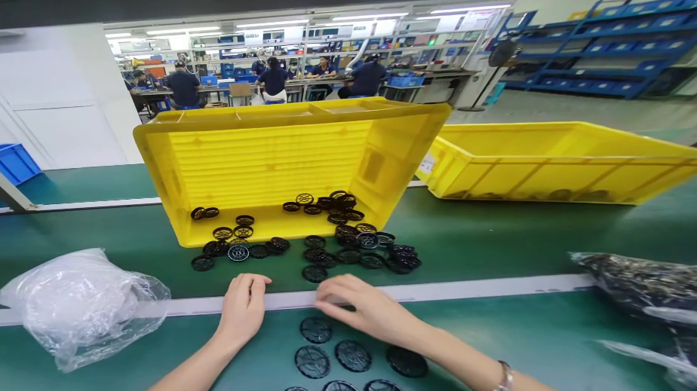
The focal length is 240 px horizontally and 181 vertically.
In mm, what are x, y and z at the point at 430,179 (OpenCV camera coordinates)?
(224, -60, 929)

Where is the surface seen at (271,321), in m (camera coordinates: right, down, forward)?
(-0.108, 0.269, 0.349)

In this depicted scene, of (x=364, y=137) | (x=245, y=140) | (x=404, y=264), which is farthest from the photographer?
(x=364, y=137)

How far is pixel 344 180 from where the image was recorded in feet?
2.267

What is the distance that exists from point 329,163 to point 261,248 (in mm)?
323

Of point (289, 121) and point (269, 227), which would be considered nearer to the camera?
point (289, 121)

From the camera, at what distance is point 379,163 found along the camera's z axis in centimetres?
60.0

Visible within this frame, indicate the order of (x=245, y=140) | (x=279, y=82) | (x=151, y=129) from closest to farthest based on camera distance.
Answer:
(x=151, y=129) → (x=245, y=140) → (x=279, y=82)

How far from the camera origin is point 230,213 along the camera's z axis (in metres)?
0.568

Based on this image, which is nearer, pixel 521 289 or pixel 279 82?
pixel 521 289

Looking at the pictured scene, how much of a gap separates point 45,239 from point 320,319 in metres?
0.813

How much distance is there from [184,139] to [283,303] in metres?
0.469

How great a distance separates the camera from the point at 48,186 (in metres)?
0.619

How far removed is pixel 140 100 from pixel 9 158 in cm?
438.2

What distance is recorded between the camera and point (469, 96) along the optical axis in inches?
242.73

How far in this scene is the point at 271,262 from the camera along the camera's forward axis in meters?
0.467

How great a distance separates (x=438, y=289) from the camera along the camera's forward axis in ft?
1.670

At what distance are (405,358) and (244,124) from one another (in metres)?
0.490

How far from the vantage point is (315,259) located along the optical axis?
49.9cm

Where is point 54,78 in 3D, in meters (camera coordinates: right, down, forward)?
(-1.587, -0.951, 0.895)

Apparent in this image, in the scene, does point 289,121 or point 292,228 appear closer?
point 289,121

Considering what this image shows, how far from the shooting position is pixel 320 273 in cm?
46.9

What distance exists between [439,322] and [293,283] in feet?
0.769
